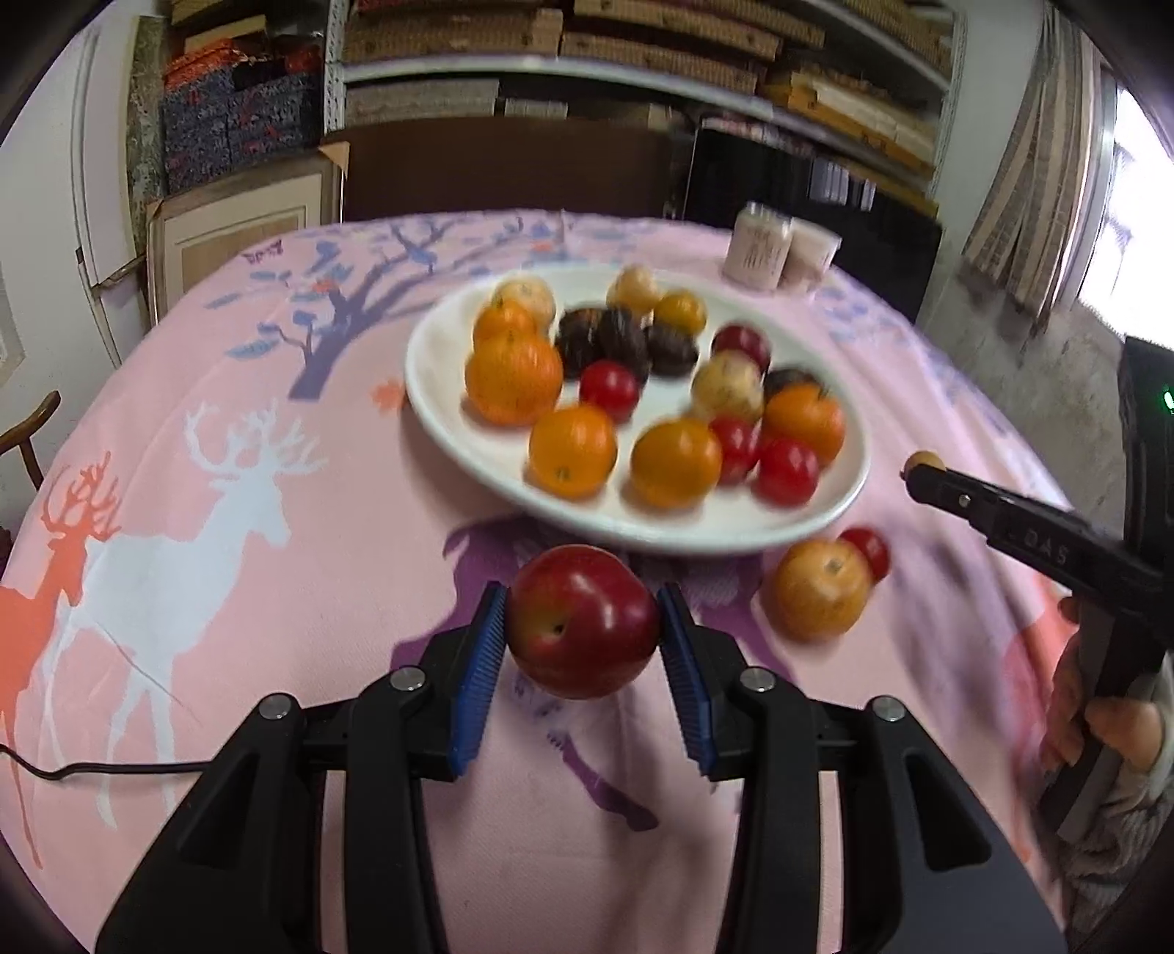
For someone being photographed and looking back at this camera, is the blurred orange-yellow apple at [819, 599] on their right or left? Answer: left
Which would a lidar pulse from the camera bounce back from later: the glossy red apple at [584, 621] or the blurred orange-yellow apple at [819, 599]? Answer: the blurred orange-yellow apple
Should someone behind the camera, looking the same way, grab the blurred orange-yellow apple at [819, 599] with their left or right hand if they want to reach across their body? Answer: left
